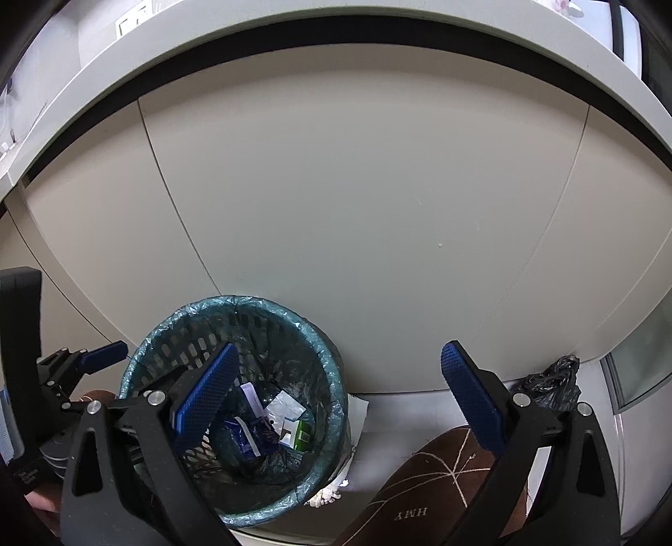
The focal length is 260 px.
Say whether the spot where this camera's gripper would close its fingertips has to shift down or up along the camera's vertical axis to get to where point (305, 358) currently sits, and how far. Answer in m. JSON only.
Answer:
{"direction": "down", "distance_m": 0.065}

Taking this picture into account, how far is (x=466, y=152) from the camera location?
164 millimetres

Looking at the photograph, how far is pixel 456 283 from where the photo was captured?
27.2cm

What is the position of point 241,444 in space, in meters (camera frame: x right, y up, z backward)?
(-0.179, -0.303, -0.363)

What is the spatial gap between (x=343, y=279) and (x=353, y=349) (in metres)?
0.168

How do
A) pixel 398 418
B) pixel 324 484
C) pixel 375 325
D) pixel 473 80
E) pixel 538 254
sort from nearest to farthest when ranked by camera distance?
pixel 473 80 < pixel 324 484 < pixel 538 254 < pixel 375 325 < pixel 398 418

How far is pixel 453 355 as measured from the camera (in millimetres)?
97

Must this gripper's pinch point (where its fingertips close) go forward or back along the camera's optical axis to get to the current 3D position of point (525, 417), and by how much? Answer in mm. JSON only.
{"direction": "back", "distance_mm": 76}

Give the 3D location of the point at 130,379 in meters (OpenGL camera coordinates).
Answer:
(-0.267, -0.133, -0.224)

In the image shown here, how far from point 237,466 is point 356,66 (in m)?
0.556

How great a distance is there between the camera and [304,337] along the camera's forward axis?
0.914 feet

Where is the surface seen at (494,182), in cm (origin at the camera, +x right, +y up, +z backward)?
(12.6, 7.6, -17.8)

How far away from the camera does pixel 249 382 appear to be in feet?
1.396

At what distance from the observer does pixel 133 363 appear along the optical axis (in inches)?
9.33

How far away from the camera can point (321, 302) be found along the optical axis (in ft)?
1.018

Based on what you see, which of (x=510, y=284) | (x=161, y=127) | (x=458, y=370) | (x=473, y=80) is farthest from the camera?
(x=510, y=284)

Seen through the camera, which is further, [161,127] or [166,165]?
[166,165]

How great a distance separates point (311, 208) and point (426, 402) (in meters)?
0.582

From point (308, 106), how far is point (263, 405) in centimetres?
47.7

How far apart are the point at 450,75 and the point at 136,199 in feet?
1.015

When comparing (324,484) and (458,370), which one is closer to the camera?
(458,370)

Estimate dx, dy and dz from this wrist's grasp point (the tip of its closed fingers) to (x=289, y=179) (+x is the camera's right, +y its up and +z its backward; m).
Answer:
(-0.044, 0.111, -0.065)

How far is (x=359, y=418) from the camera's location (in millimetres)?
443

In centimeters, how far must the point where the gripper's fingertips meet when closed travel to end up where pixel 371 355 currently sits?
30.3

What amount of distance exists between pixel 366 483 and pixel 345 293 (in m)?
0.474

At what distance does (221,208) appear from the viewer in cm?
21.8

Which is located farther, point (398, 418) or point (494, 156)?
point (398, 418)
